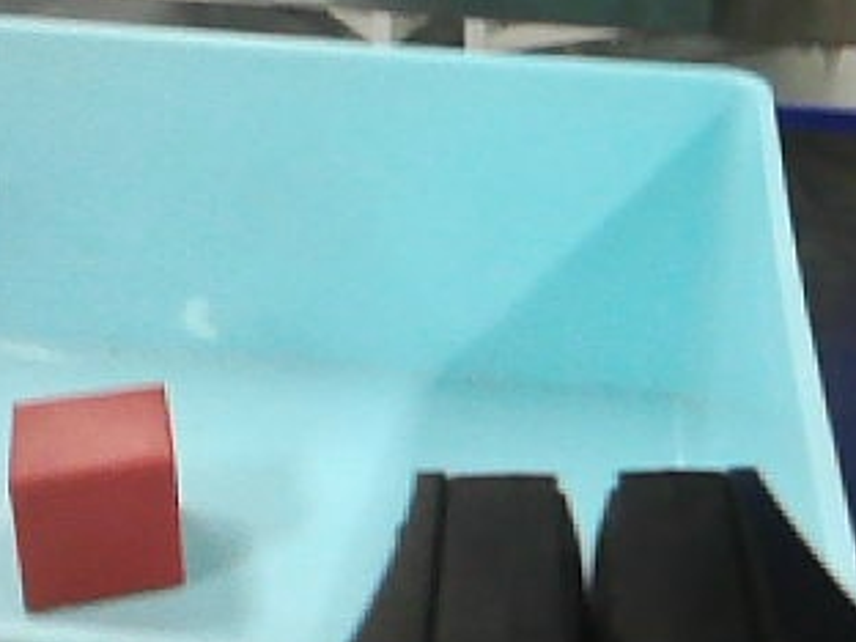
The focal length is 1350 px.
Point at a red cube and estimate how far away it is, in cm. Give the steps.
Position in the image: (91, 456)
Opposite edges: (82, 397), (108, 596)
Span in pixels = sqrt((108 - 82)^2 + (596 - 397)^2) = 201 px
Actual span: about 4.5 cm
Depth = focal length * actual span / span in pixels = 1350 * 4.5 / 201 = 30.2 cm
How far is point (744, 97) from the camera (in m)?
0.370
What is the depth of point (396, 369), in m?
0.406
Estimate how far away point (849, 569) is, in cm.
19.2
